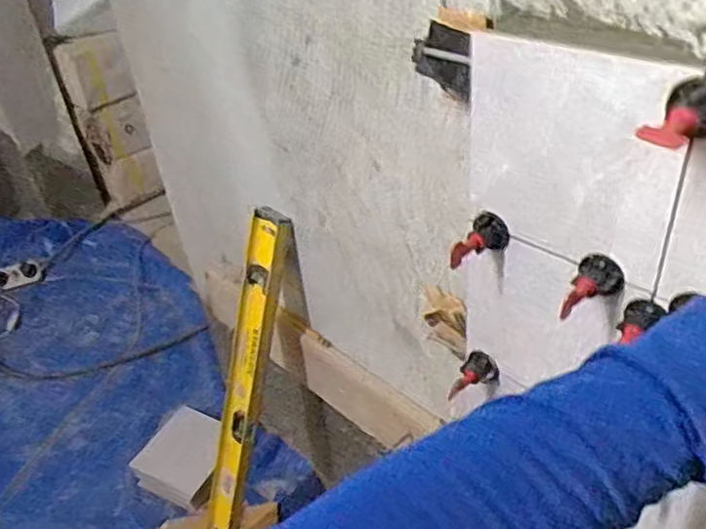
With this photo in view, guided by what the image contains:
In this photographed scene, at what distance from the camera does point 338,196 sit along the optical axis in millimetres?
681

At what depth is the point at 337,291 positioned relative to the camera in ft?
2.587

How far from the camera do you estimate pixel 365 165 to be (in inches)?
24.42

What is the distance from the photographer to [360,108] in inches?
23.09

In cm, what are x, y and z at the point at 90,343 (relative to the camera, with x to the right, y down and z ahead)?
(-62.9, 18.8, 151.3)

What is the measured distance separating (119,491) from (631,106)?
1.081 metres

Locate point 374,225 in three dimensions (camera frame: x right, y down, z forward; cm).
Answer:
(2.2, -4.0, 66.4)

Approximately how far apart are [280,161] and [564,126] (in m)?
0.392

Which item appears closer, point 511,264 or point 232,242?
point 511,264

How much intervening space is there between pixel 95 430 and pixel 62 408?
0.098 m

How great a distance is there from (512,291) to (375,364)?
0.980ft

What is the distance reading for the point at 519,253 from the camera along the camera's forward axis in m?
0.498

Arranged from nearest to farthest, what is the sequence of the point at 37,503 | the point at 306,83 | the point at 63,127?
the point at 306,83 → the point at 37,503 → the point at 63,127

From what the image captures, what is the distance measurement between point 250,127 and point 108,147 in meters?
1.185

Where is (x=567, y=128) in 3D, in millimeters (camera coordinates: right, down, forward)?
(136, -86, 408)

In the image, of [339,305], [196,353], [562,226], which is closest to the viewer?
[562,226]

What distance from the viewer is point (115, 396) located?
136.1 cm

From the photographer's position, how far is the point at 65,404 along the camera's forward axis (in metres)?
1.354

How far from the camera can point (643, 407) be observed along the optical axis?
0.271 metres

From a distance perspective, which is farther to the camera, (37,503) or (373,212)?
(37,503)

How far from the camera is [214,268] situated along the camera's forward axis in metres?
1.015

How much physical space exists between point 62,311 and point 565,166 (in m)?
1.472

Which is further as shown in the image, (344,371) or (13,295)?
(13,295)
